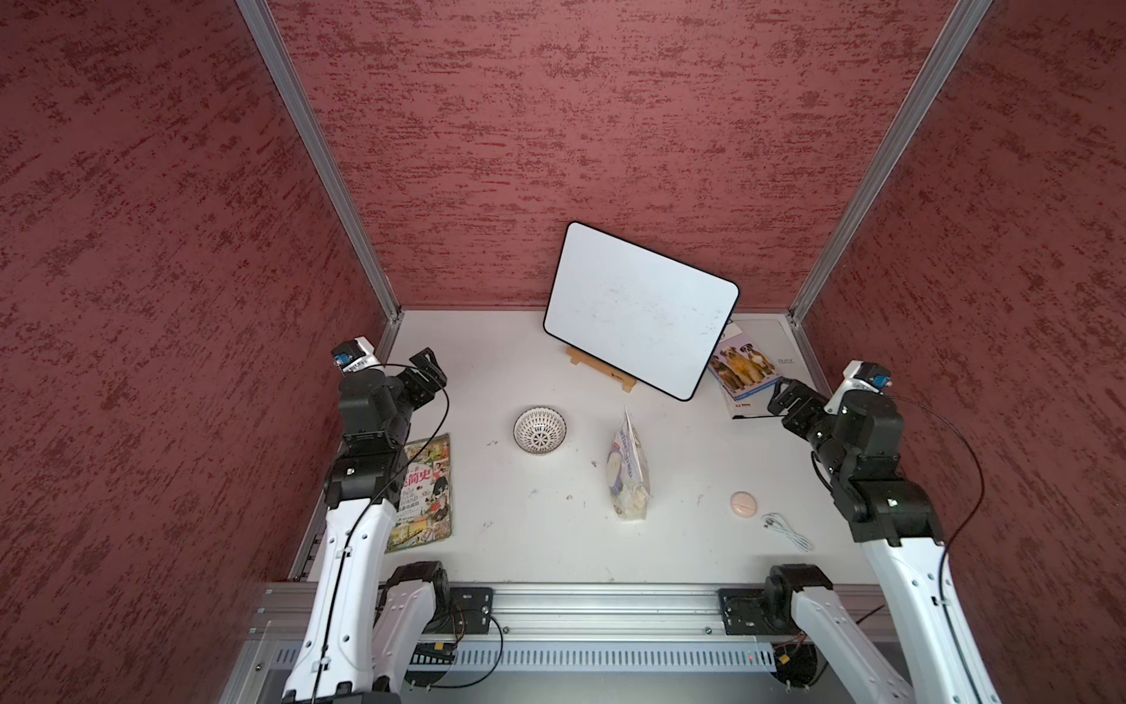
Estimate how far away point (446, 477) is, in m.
0.90
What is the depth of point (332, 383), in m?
0.97
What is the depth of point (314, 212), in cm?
90.4
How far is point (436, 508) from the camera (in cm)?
86.6
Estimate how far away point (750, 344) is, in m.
1.12
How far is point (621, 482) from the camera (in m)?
0.78
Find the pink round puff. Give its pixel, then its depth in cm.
(743, 504), 86.5 cm
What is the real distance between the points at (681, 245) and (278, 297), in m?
0.90
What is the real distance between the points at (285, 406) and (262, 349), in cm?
13.2
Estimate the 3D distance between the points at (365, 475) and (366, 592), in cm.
12.7
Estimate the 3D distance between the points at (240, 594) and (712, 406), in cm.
99.0
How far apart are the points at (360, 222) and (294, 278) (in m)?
0.26
